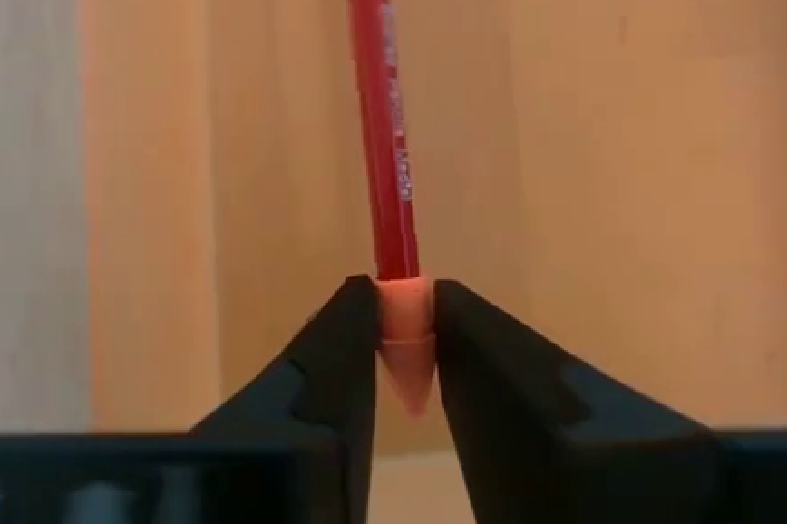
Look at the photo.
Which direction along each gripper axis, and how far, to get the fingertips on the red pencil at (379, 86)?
Left by 0.2 inches; up by 1.5 inches; forward by 0.6 inches.

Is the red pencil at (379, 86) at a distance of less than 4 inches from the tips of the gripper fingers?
Yes.

